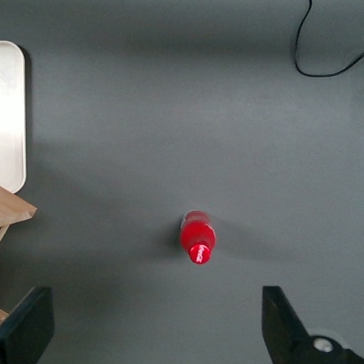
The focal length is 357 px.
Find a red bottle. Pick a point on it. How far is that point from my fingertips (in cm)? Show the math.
Where the fingertips would meet: at (154, 293), depth ≈ 15.5 cm
Red bottle: at (198, 237), depth ≈ 47.3 cm
Forward = object depth - fingertip depth = 47.3 - 15.5 = 31.8 cm
Right of the fingertips ≈ 3.8 cm
Down from the fingertips ≈ 3.5 cm
Distance = sqrt(forward^2 + right^2 + down^2) = sqrt(31.8^2 + 3.8^2 + 3.5^2) = 32.2 cm
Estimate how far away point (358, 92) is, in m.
0.618
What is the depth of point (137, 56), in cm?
61.8
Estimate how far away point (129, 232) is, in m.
0.636
